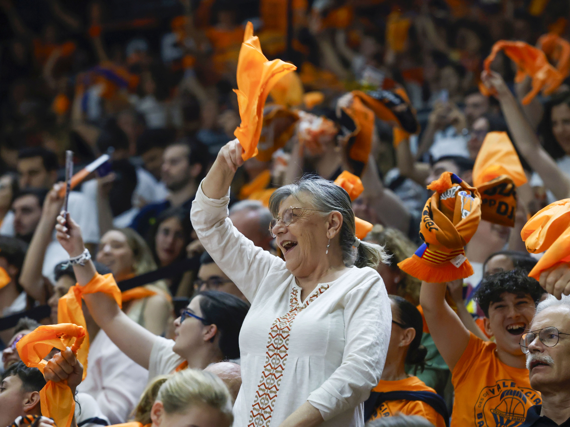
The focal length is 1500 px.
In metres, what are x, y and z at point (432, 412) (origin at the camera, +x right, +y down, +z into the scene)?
(0.52, 0.70, 5.26)

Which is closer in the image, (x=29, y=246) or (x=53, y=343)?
(x=53, y=343)

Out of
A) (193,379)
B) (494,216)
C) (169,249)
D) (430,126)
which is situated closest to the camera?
(193,379)

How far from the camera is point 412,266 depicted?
194 inches

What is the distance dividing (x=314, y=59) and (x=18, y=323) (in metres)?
8.77

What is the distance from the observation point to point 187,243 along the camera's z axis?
908cm

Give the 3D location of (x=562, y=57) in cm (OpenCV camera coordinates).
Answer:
(169, -95, 916)

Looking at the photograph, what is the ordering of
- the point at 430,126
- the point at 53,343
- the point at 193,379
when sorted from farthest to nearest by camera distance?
the point at 430,126
the point at 53,343
the point at 193,379

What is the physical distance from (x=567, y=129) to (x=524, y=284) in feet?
11.7

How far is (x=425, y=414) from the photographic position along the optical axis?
5207 millimetres

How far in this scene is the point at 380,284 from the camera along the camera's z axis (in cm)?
437

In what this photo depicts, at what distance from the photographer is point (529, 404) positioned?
5.02 m

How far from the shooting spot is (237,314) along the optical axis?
5920mm

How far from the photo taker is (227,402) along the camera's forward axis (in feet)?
12.8

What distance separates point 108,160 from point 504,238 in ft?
10.8

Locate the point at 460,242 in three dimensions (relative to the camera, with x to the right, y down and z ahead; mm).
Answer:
(560, 91, 4785)

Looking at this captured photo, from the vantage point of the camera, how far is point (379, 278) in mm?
4400

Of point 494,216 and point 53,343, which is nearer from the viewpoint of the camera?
point 53,343

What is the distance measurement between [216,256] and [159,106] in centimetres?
1080

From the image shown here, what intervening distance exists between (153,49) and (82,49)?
983mm

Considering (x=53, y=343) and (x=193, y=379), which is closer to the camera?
(x=193, y=379)

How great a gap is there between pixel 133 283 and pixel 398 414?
391 cm

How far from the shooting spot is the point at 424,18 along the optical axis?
14.4m
